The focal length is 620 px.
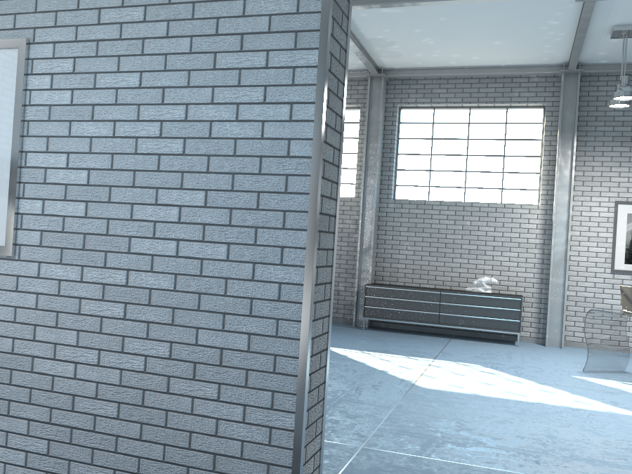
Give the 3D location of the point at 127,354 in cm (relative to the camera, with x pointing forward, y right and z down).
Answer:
(269, -81, 51)

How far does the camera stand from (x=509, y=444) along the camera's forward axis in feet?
13.5

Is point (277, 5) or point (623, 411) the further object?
point (623, 411)

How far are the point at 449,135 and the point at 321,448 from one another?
7722 mm

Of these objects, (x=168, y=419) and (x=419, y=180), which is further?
(x=419, y=180)

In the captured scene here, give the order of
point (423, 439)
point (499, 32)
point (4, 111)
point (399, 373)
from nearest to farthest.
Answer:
point (4, 111), point (423, 439), point (399, 373), point (499, 32)

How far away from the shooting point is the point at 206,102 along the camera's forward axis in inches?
103

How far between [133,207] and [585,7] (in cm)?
568

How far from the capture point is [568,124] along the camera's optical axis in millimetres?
8773

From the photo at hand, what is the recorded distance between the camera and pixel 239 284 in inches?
99.8

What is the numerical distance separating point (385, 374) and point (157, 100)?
13.8 ft

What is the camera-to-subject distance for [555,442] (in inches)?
166

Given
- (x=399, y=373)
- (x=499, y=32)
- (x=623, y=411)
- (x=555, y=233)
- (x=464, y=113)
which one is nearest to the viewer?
(x=623, y=411)

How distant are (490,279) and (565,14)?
3.66 metres

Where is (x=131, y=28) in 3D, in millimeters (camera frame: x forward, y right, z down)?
(2731, -806, -912)

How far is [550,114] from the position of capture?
9.05 m

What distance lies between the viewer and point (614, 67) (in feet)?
28.3

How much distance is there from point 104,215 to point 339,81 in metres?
1.18

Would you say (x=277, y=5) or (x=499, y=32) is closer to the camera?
(x=277, y=5)

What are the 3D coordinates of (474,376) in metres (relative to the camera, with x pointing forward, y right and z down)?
(6.34, 1.62, 1.42)

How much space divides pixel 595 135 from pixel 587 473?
639 centimetres

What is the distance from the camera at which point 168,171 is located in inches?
104

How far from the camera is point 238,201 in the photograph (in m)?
2.55
